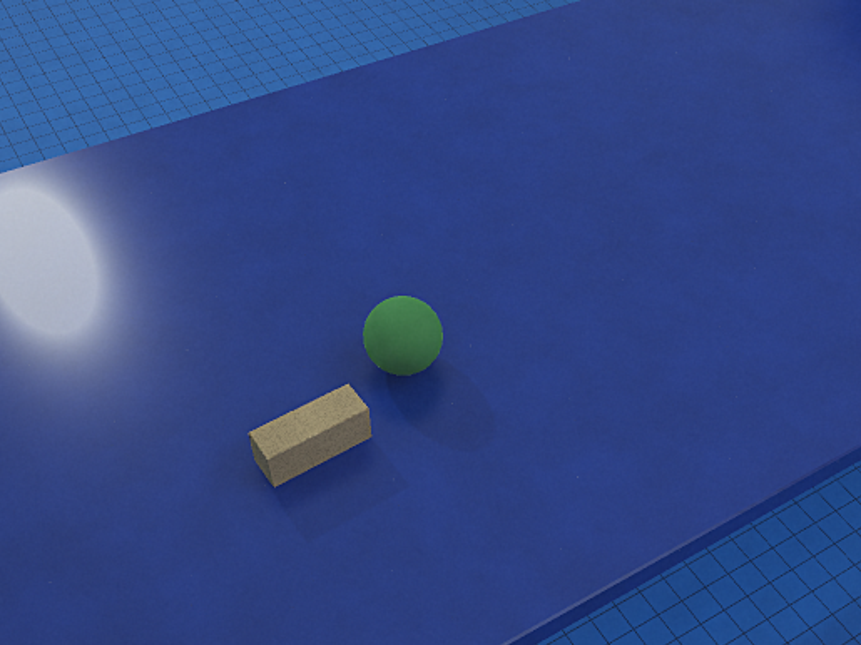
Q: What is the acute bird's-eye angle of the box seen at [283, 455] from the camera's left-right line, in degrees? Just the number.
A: 33
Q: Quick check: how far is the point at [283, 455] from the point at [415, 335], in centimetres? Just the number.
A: 14.5
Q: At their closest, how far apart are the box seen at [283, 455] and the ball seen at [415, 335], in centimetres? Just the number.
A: 3.7
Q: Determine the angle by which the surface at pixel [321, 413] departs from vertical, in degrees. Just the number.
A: 90
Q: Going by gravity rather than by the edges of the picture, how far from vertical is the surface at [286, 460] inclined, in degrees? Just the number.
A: 1
